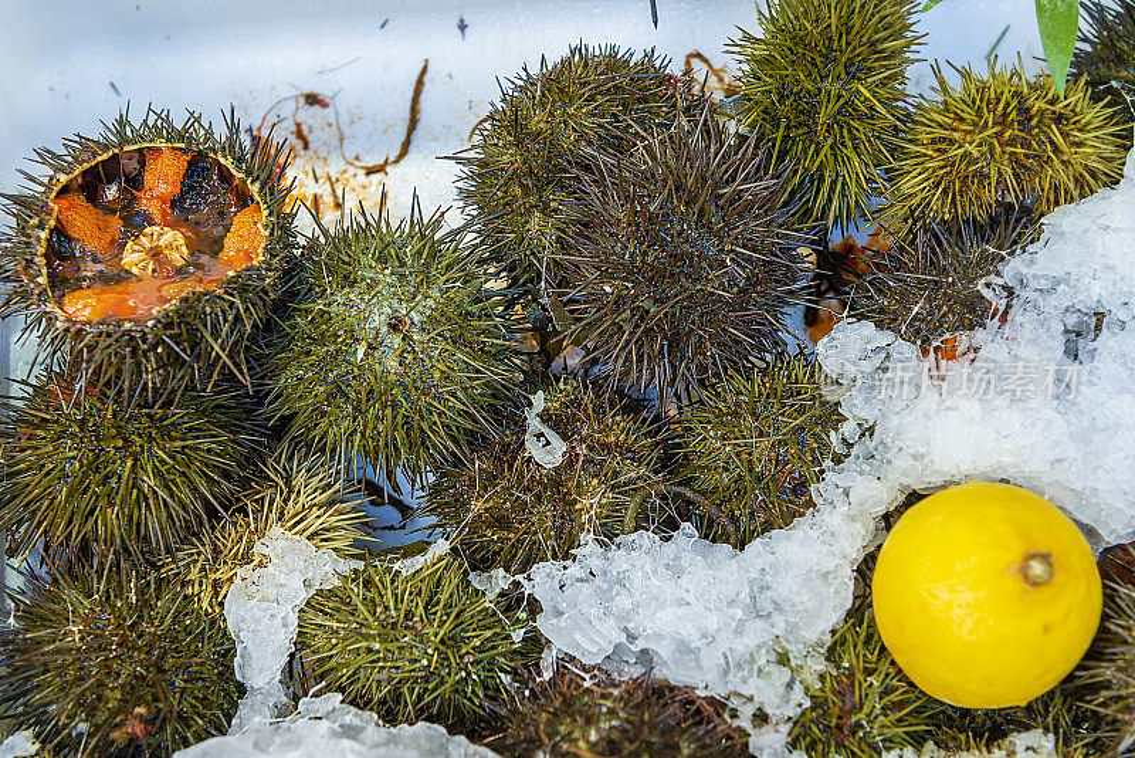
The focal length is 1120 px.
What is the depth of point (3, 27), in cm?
44.8
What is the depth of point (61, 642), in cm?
31.3
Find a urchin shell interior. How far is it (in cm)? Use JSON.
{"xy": [125, 223], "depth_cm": 34.9}
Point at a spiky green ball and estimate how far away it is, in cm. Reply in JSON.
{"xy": [680, 257], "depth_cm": 30.9}
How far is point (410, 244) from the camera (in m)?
0.329
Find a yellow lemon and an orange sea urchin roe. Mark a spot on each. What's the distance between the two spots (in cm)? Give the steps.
Yellow lemon: at (985, 595), depth ≈ 27.6 cm
Orange sea urchin roe: at (135, 295), depth ≈ 34.3 cm
Gap across the image ≈ 24.7 cm
Depth gap = 34.3 - 27.6 = 6.7 cm
Distance = √(gap across the image² + depth gap²) = √(24.7² + 6.7²) = 25.6 cm
